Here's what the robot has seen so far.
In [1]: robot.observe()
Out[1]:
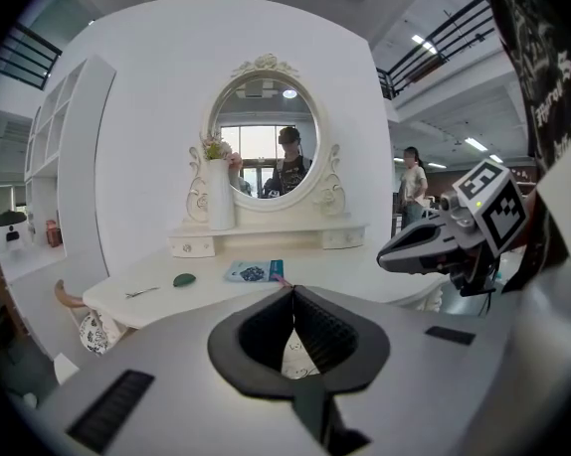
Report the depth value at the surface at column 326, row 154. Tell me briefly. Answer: Roughly 565 millimeters.
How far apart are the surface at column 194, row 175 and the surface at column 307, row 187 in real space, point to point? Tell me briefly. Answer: Roughly 463 millimeters in a straight line.
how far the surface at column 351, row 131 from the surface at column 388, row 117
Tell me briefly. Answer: It comes to 2712 millimeters.
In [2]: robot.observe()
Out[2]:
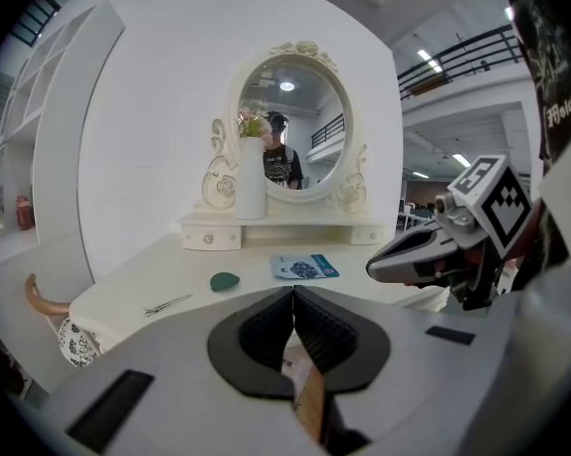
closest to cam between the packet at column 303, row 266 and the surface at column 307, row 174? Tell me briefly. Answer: The packet at column 303, row 266, it seems.
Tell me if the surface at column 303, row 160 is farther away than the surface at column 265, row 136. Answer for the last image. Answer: Yes
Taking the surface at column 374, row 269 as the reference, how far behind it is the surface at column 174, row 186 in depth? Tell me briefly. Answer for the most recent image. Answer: That's about 299 millimeters.
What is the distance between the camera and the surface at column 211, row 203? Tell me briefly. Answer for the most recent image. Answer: That's 479 millimeters.
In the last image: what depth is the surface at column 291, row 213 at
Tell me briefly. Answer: Roughly 552 millimeters from the viewpoint.
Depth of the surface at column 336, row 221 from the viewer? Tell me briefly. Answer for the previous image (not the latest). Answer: Its depth is about 585 millimeters.
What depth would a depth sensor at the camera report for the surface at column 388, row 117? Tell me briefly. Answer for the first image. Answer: Its depth is about 2022 millimeters.
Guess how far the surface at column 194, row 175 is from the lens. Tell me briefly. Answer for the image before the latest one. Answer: The surface at column 194, row 175 sits about 532 millimeters away.
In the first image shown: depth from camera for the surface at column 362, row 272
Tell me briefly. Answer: About 356 millimeters from the camera.
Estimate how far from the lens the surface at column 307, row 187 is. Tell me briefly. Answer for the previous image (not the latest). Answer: 590 millimeters, roughly.
